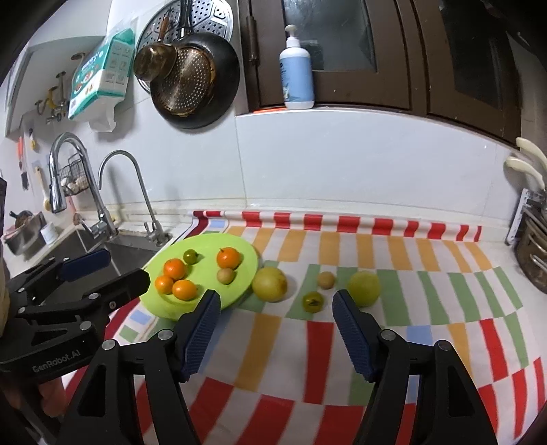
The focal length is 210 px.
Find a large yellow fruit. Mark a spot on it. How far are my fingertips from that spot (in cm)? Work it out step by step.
Where the fingertips would meet: at (278, 293), depth ≈ 12.9 cm
Large yellow fruit: at (269, 283), depth ≈ 27.6 cm
Forward = object depth - fingertip depth = 27.6 - 12.9 = 14.7 cm
Right of the fingertips ≈ -1.0 cm
Down from the fingertips ≈ 2.7 cm
Total distance = sqrt(forward^2 + right^2 + down^2) = sqrt(14.7^2 + (-1.0)^2 + 2.7^2) = 15.0 cm
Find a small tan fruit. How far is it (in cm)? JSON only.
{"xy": [226, 276], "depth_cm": 31.9}
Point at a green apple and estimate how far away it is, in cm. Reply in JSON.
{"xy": [364, 288], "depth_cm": 25.5}
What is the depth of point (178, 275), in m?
0.328
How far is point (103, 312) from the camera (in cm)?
8.3
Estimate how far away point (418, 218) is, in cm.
38.0
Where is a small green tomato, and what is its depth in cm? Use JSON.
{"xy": [190, 256], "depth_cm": 36.9}
